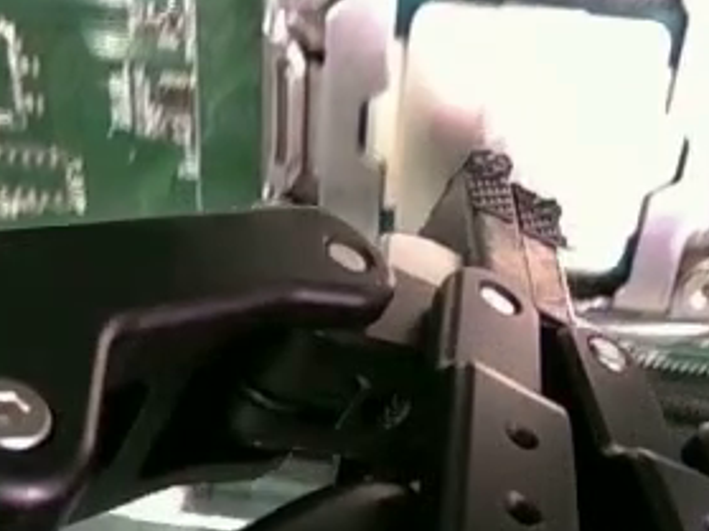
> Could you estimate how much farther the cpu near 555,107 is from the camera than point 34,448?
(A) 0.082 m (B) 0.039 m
(A)
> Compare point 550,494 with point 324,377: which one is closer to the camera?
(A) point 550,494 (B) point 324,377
(A)
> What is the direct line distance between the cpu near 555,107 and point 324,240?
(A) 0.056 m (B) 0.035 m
(A)
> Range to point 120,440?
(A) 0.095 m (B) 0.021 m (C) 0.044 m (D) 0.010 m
(A)
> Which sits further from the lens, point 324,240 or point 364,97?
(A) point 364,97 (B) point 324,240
(A)
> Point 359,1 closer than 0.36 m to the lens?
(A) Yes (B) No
(A)
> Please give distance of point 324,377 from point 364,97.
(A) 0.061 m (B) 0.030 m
(A)
